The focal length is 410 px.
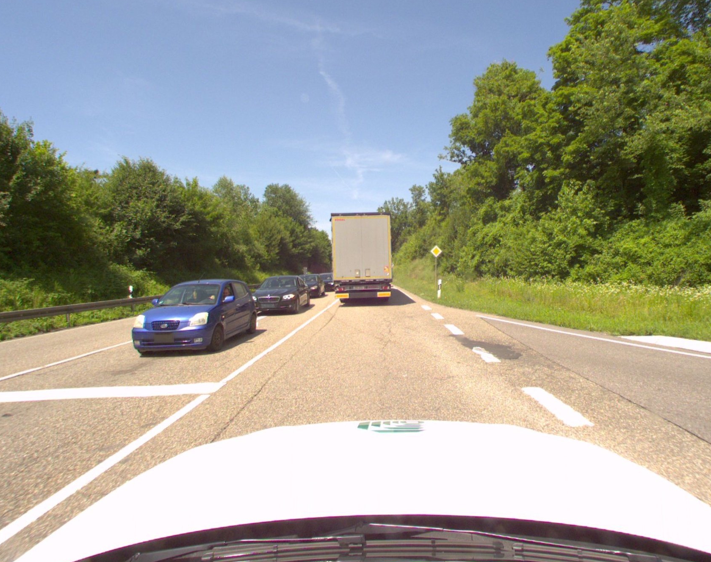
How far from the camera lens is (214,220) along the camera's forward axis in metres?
34.8

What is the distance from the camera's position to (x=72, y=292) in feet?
63.0

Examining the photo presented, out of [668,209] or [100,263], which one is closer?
[668,209]

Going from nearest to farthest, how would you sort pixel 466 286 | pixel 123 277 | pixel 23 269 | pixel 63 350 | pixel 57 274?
pixel 63 350 → pixel 23 269 → pixel 57 274 → pixel 123 277 → pixel 466 286

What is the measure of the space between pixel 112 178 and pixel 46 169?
969 cm

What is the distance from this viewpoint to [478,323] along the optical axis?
11.5 metres

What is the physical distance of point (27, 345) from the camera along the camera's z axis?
11.5 meters

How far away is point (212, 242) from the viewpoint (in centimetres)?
3491

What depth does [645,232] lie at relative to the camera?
1811 centimetres

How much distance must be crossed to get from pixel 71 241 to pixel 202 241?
38.7 feet

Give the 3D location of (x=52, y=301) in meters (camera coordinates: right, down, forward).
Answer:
(-12.10, 0.78, 17.61)

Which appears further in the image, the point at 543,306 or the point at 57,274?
the point at 57,274

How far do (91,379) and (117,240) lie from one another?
21525 mm

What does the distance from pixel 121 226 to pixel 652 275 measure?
28.0 meters

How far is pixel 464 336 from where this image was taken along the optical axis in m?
9.60

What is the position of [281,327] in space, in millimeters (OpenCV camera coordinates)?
(-2090, 1319, 12221)

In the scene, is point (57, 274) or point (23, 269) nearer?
point (23, 269)

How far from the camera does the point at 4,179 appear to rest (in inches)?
694

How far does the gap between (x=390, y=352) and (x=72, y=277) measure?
17.8 m

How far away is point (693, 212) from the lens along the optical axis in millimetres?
20428

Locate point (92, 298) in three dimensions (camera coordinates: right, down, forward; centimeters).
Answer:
(-1187, 76, 1981)

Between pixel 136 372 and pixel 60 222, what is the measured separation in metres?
16.5

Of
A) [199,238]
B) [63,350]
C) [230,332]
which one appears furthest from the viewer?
[199,238]
